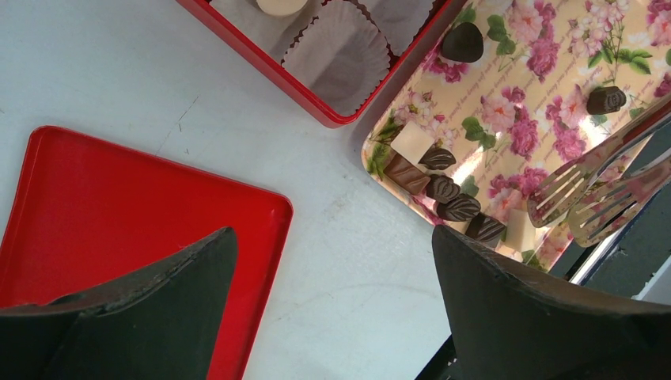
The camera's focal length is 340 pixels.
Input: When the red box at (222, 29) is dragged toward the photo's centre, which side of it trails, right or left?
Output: left
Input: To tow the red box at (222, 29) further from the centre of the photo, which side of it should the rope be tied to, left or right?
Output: left
